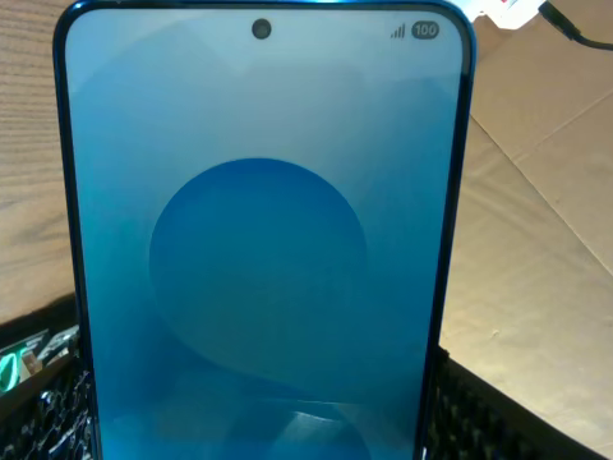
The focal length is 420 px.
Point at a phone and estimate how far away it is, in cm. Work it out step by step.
Position in the image: (263, 116)
Endpoints: (71, 230), (451, 231)
Span in pixels = sqrt((451 - 71)^2 + (231 - 230)^2) = 380 px
Physical span ≈ 7.3 cm
Depth = focal length * physical span / span in pixels = 420 * 7.3 / 380 = 8.1 cm
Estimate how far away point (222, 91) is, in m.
0.07
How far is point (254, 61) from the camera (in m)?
0.07
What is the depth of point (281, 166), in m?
0.08
